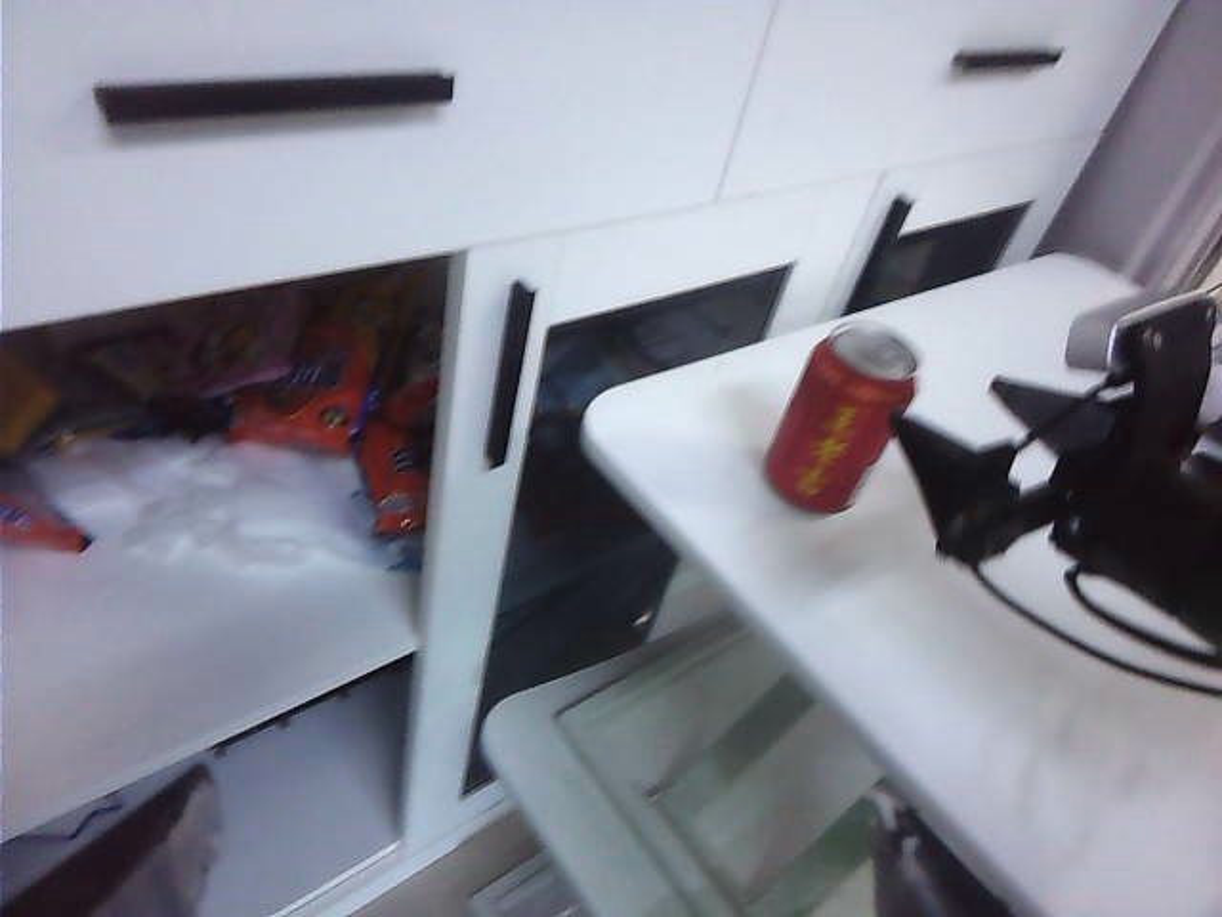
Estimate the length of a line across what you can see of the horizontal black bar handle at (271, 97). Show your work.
Physical span ≈ 14.7 cm
Edges: (98, 104), (451, 90)
Apparent span = √((451 − 98)² + (104 − 90)²) = 353 px
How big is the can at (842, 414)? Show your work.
Physical span ≈ 12.2 cm
Edges: (797, 505), (885, 329)
Apparent span = √((885 − 797)² + (505 − 329)²) = 197 px
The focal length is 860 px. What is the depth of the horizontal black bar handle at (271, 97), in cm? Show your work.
Depth = focal length × physical span / apparent span = 860 × 14.7 / 353 = 35.8 cm
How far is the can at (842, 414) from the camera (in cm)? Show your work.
Depth = focal length × physical span / apparent span = 860 × 12.2 / 197 = 53.3 cm
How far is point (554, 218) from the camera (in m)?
0.518
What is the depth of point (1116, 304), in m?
0.375
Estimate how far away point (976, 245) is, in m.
0.945
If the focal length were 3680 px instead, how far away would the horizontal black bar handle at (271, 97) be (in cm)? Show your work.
Depth = focal length × physical span / apparent span = 3680 × 14.7 / 353 = 153.2 cm
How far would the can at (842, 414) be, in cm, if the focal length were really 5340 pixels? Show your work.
Depth = focal length × physical span / apparent span = 5340 × 12.2 / 197 = 330.7 cm
